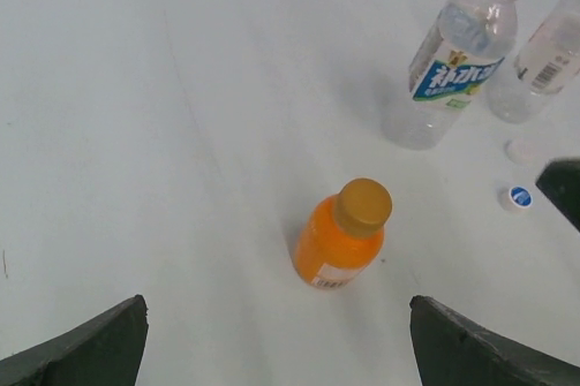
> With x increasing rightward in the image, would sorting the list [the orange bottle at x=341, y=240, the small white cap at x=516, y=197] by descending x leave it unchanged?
No.
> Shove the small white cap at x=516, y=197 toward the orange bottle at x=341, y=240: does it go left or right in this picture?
Left.
